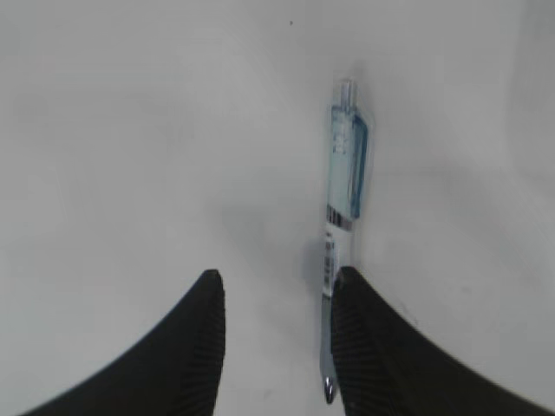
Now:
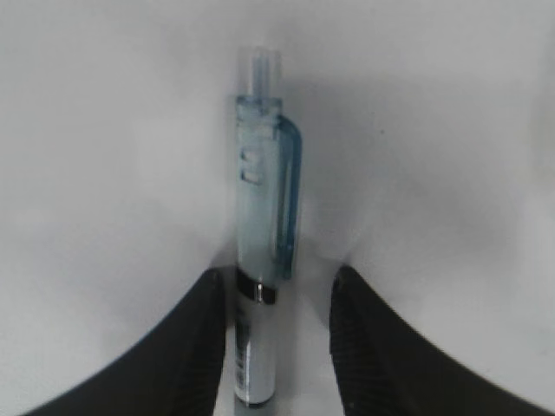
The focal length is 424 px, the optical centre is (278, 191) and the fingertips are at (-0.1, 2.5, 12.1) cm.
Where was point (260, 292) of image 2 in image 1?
[342, 222]
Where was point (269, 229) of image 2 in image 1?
[348, 183]
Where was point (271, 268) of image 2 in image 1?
[349, 207]
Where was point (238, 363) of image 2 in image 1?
[325, 269]
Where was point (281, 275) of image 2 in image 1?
[353, 214]
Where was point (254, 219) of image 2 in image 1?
[339, 176]
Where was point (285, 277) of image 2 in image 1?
[356, 215]
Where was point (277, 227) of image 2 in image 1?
[352, 183]
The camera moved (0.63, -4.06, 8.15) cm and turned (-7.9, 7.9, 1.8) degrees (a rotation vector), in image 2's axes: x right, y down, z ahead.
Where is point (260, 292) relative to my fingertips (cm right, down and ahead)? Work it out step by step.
In image 1: (342, 222)
Lens distortion: small
Without the rotation = (342, 222) rotated by (7.9, -7.9, -1.8) degrees = (283, 162)
Shift in y = 162 - 292 = -130 px
Pixels from centre = 162 - 191 = -29 px
Depth = (focal length * move down - pixels from centre * move ahead) / shift = (424 * (-4.06) - (-29) * 8.15) / (-130) = (-1721.44 - (-236.35)) / (-130) = -1485.09 / (-130) = 11.4 cm
Right of the camera = (x - centre x) * depth / focal length = (260 - 278) * 11.4 / 424 = -0.5 cm
Down from the camera = (y - centre y) * depth / focal length = (292 - 191) * 11.4 / 424 = 2.7 cm
From the fingertips = (right, down, depth) - fingertips = (-0.5, 2.7, 11.4) - (-0.1, 2.5, 12.1) = (-0.4, 0.2, -0.7) cm
Is that point where the fingertips would close? yes
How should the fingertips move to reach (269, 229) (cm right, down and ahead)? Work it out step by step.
In image 1: (348, 183)
Lens distortion: small
Without the rotation = (348, 183) rotated by (7.9, -7.9, -1.8) degrees = (288, 123)
Shift in y = 123 - 229 = -106 px
Pixels from centre = 123 - 191 = -68 px
Depth = (focal length * move down - pixels from centre * move ahead) / shift = (424 * (-4.06) - (-68) * 8.15) / (-106) = (-1721.44 - (-554.2)) / (-106) = -1167.24 / (-106) = 11.0 cm
Right of the camera = (x - centre x) * depth / focal length = (269 - 278) * 11.0 / 424 = -0.2 cm
Down from the camera = (y - centre y) * depth / focal length = (229 - 191) * 11.0 / 424 = 1.0 cm
From the fingertips = (right, down, depth) - fingertips = (-0.2, 1.0, 11.0) - (-0.1, 2.5, 12.1) = (-0.1, -1.5, -1.1) cm
Is that point where the fingertips would close? no
